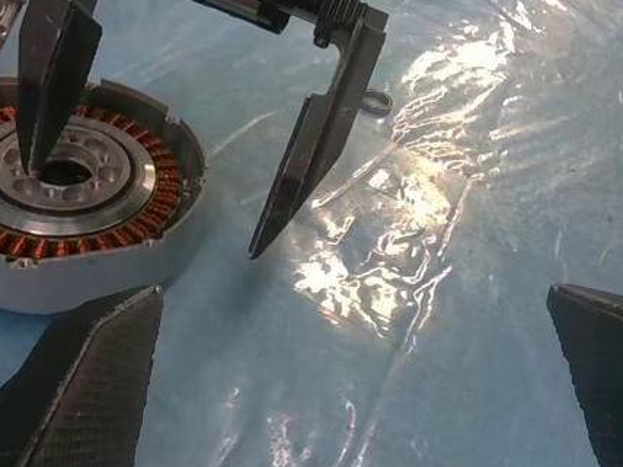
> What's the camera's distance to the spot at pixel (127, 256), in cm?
About 16.7 cm from the camera.
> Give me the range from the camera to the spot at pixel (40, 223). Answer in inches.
Approximately 6.5 in.
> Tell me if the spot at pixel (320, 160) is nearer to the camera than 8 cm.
no
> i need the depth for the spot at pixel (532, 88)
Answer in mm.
That's 404 mm.
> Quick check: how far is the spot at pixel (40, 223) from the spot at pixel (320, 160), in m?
About 0.085 m apart.
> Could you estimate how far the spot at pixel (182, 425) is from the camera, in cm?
Estimated at 16.3 cm.
